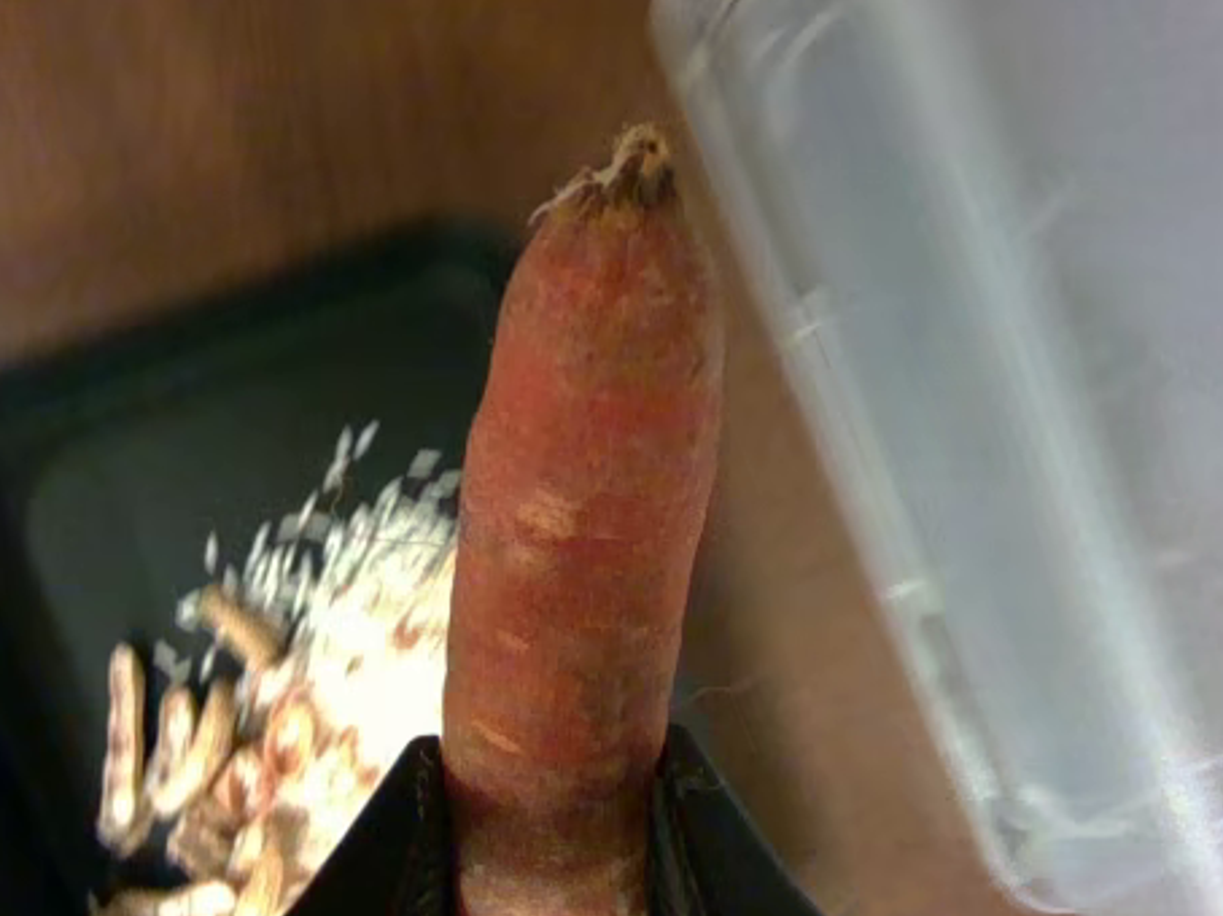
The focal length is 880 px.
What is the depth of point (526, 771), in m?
0.079
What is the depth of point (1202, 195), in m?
0.278
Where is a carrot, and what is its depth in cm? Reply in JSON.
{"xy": [596, 427], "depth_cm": 7.4}
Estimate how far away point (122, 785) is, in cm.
23.7
